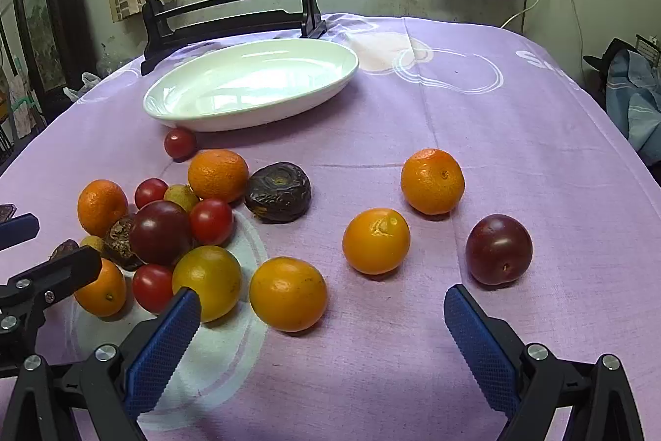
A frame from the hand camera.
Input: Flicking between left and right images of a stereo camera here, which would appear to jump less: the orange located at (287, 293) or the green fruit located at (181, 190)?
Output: the green fruit
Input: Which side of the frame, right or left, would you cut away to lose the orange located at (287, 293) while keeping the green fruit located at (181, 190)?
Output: right
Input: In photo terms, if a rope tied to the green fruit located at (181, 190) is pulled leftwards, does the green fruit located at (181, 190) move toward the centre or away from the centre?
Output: away from the centre
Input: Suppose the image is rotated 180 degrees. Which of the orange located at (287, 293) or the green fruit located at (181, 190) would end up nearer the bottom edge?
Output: the green fruit
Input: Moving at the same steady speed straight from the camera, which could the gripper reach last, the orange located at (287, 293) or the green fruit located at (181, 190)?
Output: the green fruit
